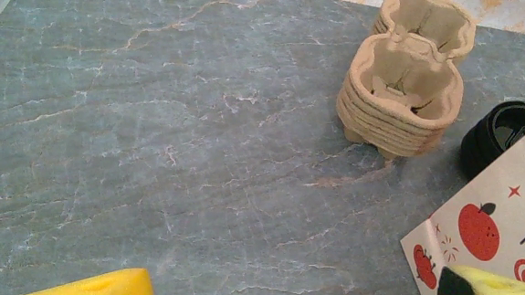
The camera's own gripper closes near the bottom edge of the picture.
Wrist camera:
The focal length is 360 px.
Input: How far away is the paper bag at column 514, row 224 from the hand's fingertips?
Output: It measures 16.9cm.
